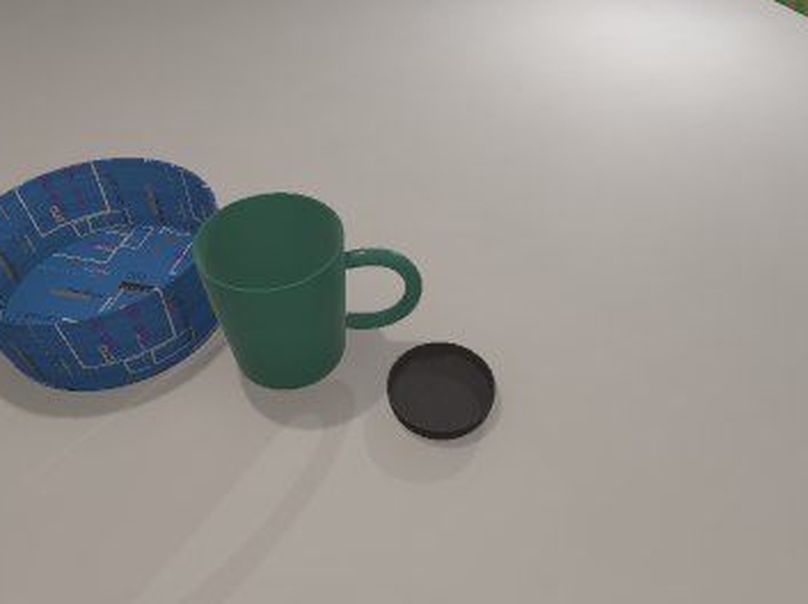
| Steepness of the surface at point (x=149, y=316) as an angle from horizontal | 88° |
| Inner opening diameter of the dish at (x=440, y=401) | 6.0 centimeters |
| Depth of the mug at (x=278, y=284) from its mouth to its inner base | 8.5 centimeters |
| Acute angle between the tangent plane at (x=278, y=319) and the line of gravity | 3° |
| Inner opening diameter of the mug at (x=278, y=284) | 7.6 centimeters |
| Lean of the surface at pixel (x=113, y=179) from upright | 2° |
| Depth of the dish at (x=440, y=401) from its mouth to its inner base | 0.9 centimeters |
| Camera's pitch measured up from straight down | 43° |
